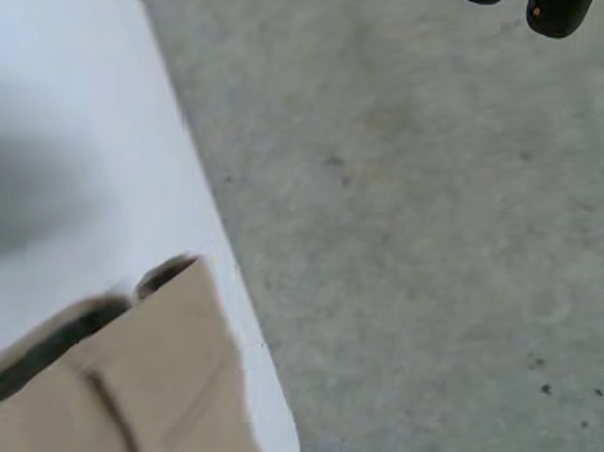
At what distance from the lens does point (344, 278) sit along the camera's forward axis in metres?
0.542

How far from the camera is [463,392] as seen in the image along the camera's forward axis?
54.9 centimetres

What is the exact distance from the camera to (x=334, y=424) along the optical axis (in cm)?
57.1

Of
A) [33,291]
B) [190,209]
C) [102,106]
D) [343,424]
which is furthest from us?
[343,424]

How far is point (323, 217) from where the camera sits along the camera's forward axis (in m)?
0.533

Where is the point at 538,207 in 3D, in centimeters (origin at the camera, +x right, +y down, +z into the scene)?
(18.4, -1.5, 50.9)

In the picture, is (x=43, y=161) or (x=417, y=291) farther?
(x=417, y=291)

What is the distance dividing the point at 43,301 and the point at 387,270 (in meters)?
0.322

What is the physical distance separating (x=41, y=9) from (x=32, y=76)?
0.175 ft

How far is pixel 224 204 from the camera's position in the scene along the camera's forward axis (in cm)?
54.1

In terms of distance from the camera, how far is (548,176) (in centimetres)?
50.3

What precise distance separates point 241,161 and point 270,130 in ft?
0.118

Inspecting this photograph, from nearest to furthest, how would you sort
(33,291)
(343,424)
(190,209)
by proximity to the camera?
(33,291)
(190,209)
(343,424)

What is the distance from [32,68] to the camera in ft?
1.014

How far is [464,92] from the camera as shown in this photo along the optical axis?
0.497 meters

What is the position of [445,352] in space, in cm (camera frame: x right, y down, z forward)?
(11.7, 10.3, 54.4)

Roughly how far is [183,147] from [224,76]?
6.8cm

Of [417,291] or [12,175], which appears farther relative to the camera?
[417,291]

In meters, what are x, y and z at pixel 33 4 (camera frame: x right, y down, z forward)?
(-0.142, -0.117, 0.330)

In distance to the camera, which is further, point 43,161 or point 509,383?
point 509,383

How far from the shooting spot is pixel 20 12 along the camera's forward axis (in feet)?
1.029

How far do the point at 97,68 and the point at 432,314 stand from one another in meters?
0.323

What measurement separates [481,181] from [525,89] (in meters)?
0.078
